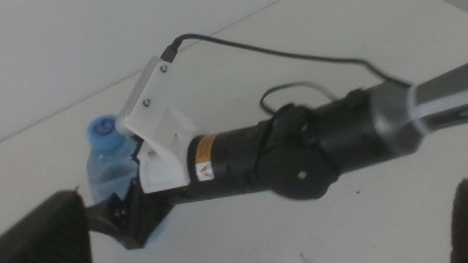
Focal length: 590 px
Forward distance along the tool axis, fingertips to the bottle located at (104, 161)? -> 35.1 cm
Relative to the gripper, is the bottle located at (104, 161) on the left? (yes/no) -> Yes
